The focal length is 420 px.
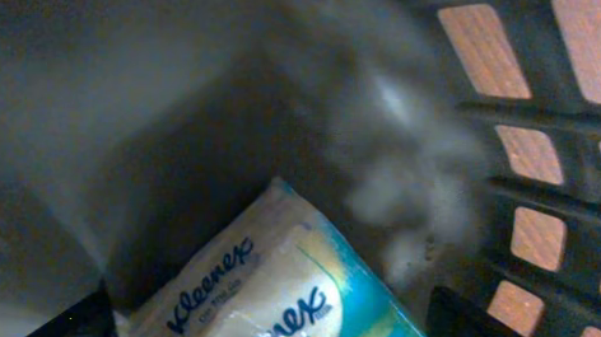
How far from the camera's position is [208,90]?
9.1 cm

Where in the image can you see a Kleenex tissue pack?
(271, 326)

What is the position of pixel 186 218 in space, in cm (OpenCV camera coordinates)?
(-2.8, 1.2, 9.8)

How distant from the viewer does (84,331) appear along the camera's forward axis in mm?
79

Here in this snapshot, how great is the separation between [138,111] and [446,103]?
80 millimetres

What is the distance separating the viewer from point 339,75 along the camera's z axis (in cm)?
10.6

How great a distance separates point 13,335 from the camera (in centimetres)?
8.8

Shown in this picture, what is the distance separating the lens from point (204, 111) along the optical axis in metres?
0.092

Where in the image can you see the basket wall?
(577, 154)

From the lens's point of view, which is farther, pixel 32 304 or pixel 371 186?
pixel 371 186

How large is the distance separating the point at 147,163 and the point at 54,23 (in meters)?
0.033

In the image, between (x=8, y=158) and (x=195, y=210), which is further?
(x=195, y=210)

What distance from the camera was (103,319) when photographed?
8.8 cm

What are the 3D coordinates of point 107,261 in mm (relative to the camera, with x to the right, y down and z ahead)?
(-45, 22, 92)

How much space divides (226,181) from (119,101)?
3.1cm

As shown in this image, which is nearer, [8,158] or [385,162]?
[8,158]

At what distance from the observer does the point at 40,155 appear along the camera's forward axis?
3.13 inches

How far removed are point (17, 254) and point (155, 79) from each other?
0.156 ft

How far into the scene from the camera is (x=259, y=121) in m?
0.099
